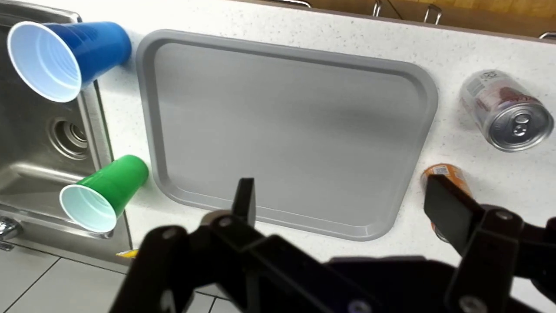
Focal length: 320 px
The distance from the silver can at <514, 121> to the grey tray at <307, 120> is 9.5 inches.
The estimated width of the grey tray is 16.3 inches.
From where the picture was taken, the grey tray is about 18.1 inches away.
